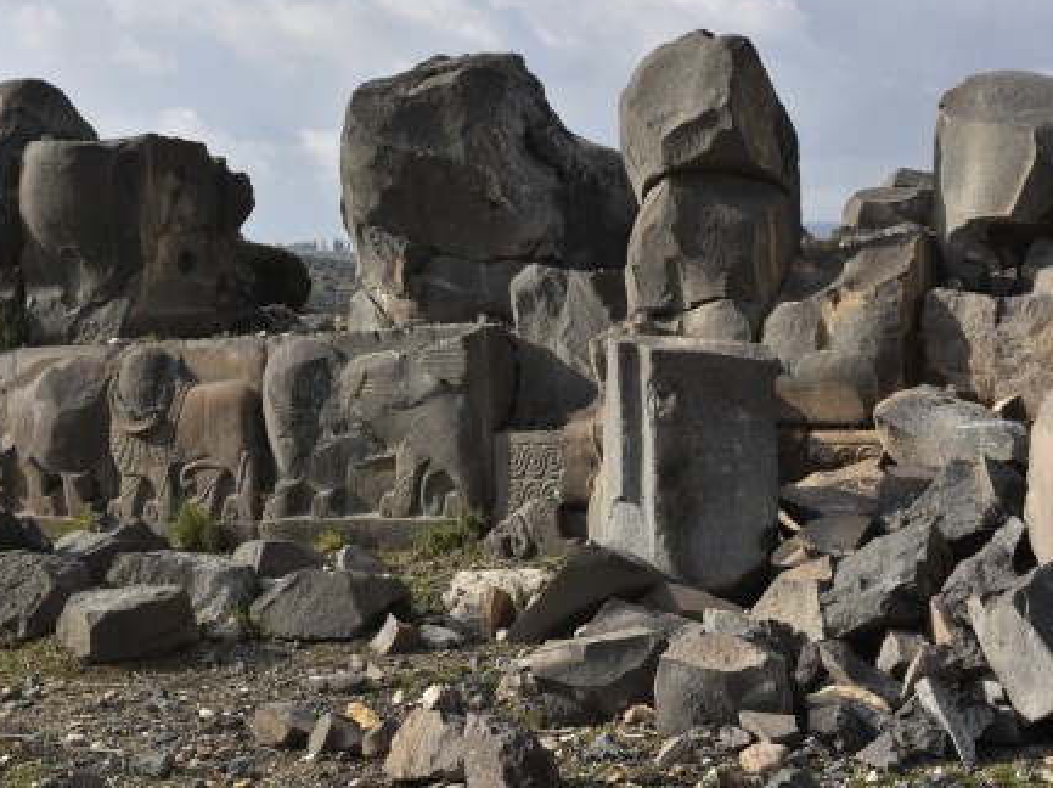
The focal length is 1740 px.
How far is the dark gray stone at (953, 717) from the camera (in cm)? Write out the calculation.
Edge pixels: (916, 680), (977, 762)
True size ≈ 31.8 cm
Size in the image = √((977 - 916)² + (762 - 680)²) = 102 px
Depth = focal length × true size / size in the image = 1740 × 31.8 / 102 = 542.5 cm
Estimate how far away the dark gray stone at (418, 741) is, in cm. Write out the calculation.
Edge pixels: (385, 756), (464, 756)
True size ≈ 24.6 cm
Size in the image = 464 - 385 = 79 px
Depth = focal length × true size / size in the image = 1740 × 24.6 / 79 = 541.8 cm
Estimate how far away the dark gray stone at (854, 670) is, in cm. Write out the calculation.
Edge pixels: (817, 645), (899, 705)
True size ≈ 34.3 cm
Size in the image = √((899 - 817)² + (705 - 645)²) = 102 px
Depth = focal length × true size / size in the image = 1740 × 34.3 / 102 = 585.1 cm
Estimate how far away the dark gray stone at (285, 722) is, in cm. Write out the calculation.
Edge pixels: (245, 721), (316, 721)
True size ≈ 24.5 cm
Size in the image = 316 - 245 = 71 px
Depth = focal length × true size / size in the image = 1740 × 24.5 / 71 = 600.4 cm
